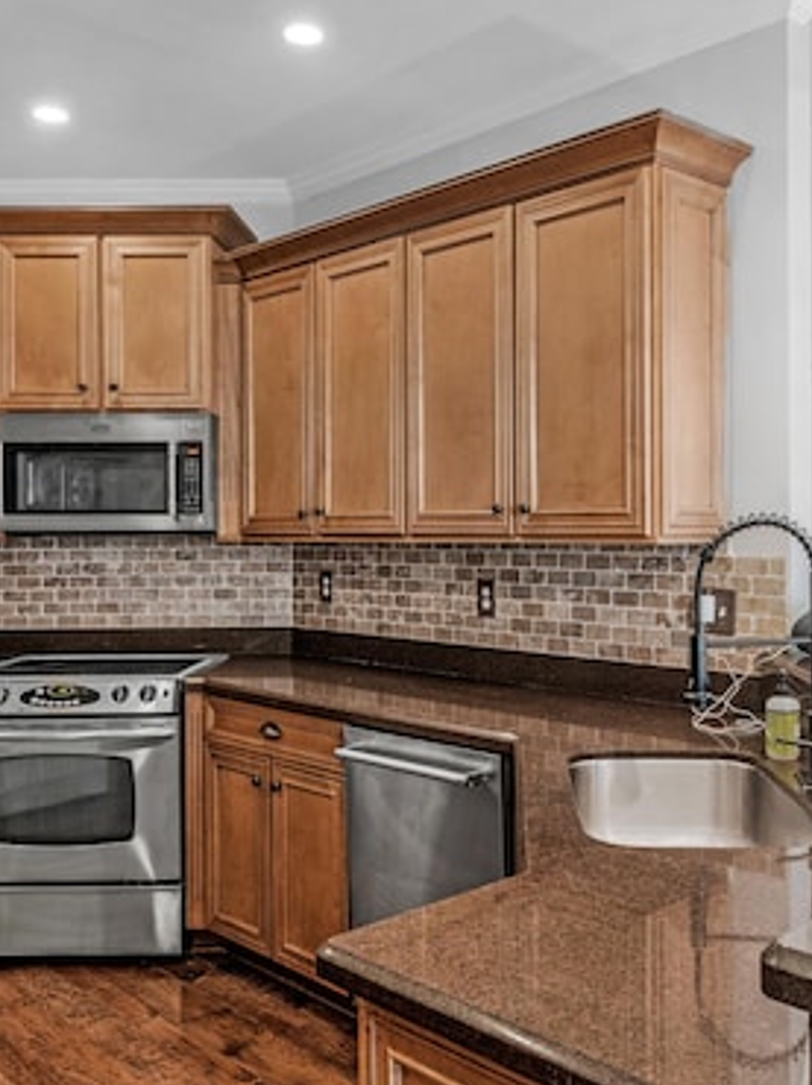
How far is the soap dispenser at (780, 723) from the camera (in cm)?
241.2
